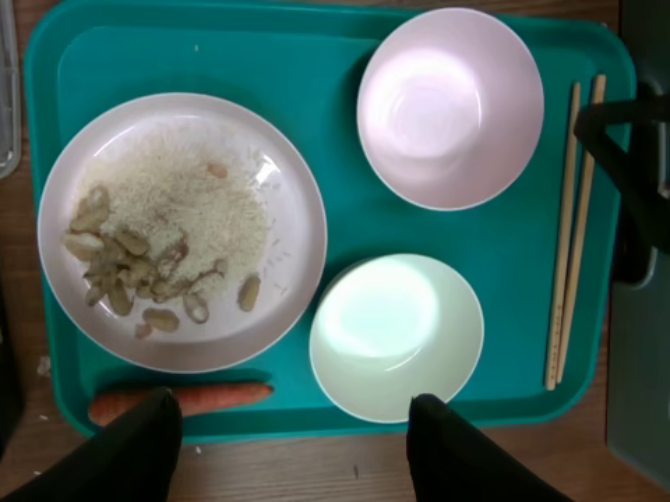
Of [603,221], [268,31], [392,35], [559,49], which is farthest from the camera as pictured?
[603,221]

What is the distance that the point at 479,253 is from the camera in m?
0.356

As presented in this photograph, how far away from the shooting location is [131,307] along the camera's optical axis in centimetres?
30.5

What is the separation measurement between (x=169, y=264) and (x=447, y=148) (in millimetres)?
210

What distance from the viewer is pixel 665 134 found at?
1.075 feet

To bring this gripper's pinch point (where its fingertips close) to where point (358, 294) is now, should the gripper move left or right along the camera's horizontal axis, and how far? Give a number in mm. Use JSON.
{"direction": "right", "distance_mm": 25}

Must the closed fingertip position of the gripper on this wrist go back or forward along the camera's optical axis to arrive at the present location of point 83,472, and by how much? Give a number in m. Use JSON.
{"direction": "back", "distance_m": 0.038}

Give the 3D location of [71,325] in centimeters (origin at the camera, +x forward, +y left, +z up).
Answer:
(30.0, 18.4, -5.2)

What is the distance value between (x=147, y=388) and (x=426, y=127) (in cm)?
27.3

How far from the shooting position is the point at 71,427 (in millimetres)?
320

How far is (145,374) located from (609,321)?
0.376 metres

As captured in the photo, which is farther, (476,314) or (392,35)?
(476,314)

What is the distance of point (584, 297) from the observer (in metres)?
0.374

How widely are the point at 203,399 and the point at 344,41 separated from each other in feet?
0.877

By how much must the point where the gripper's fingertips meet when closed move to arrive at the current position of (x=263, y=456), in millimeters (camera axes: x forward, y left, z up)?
(261, 48, -130)

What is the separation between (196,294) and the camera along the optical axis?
12.17 inches

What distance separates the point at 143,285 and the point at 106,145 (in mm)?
94

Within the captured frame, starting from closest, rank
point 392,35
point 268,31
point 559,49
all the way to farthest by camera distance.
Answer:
point 392,35, point 268,31, point 559,49

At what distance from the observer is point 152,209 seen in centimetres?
28.7

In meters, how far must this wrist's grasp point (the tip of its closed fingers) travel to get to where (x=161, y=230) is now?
0.223

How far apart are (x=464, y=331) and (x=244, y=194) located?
179 millimetres

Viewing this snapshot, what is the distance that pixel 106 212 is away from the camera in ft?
0.930

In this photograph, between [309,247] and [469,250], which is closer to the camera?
[309,247]

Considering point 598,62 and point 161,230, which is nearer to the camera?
point 161,230

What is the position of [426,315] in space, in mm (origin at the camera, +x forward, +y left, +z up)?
(347, -67, -49)

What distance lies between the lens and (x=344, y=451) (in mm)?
370

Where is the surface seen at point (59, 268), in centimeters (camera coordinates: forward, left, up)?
(28.2, 18.1, -1.1)
